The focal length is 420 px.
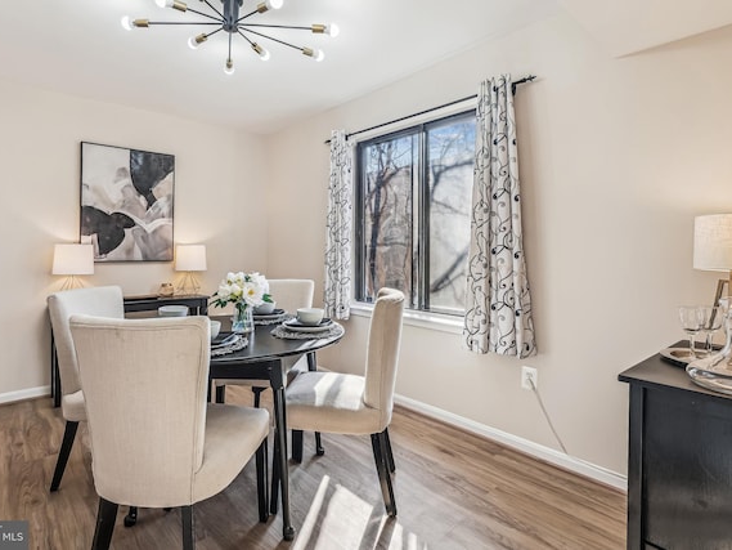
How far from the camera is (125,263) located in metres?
3.71

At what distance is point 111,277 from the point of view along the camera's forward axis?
364 centimetres

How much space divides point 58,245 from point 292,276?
1972mm

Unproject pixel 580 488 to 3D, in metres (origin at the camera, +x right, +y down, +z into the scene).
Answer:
(1.04, 1.04, 2.10)

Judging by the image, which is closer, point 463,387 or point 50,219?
point 463,387

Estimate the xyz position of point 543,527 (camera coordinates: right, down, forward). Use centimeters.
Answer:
(74, 106, 180)

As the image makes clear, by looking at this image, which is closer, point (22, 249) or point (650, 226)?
point (650, 226)

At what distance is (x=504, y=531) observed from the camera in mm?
1771

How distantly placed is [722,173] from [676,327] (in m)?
0.68

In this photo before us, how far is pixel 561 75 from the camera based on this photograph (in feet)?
7.48

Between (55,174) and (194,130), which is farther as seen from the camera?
(194,130)

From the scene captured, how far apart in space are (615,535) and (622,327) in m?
0.91

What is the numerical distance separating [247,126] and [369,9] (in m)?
2.42

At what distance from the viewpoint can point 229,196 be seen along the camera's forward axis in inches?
172

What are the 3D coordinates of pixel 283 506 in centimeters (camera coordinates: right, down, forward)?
(-34, 94, 171)

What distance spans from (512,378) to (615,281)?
30.8 inches

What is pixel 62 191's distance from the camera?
338 cm

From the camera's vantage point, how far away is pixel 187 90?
10.9 feet

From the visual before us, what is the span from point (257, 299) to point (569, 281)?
1.62 m

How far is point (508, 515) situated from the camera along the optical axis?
1.87 m

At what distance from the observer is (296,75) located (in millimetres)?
3061

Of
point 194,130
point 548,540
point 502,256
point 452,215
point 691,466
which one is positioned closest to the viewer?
point 691,466

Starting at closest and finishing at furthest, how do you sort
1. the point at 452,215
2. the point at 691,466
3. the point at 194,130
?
the point at 691,466 → the point at 452,215 → the point at 194,130
